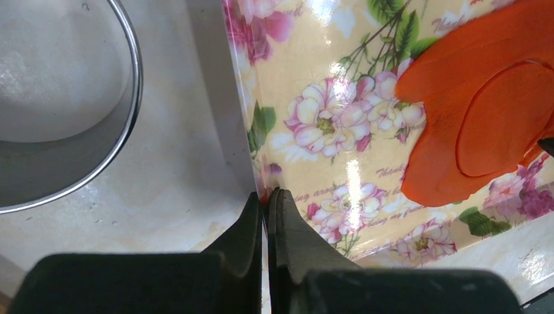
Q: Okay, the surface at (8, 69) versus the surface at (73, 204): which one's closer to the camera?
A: surface at (8, 69)
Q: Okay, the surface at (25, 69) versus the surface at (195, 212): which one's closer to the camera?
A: surface at (25, 69)
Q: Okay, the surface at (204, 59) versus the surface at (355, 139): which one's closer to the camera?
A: surface at (204, 59)
